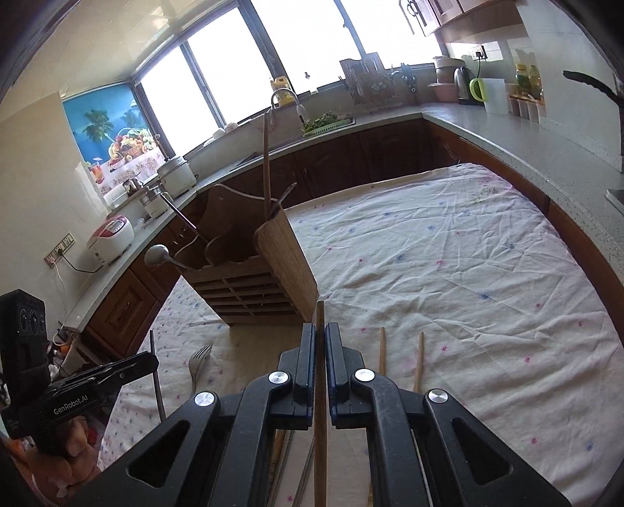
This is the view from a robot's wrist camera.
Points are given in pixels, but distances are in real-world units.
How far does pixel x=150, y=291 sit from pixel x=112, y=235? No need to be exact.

0.39 metres.

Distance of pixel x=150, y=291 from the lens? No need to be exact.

0.99 metres.

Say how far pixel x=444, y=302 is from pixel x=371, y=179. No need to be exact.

1.10 metres.

